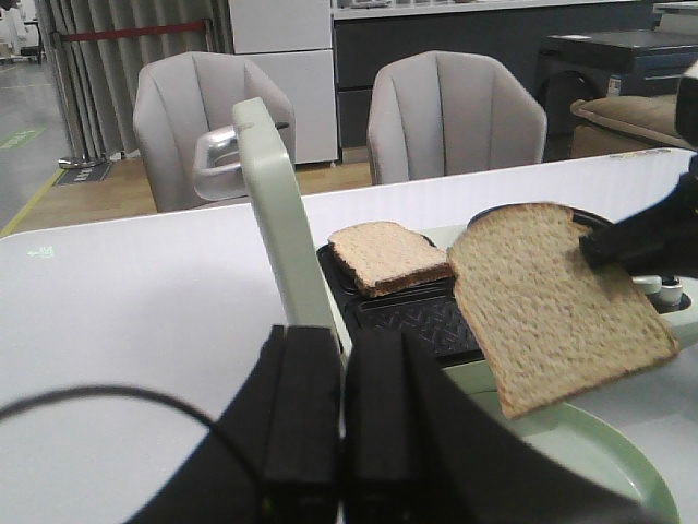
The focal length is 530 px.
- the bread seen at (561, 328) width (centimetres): 10
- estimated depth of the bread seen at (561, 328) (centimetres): 34
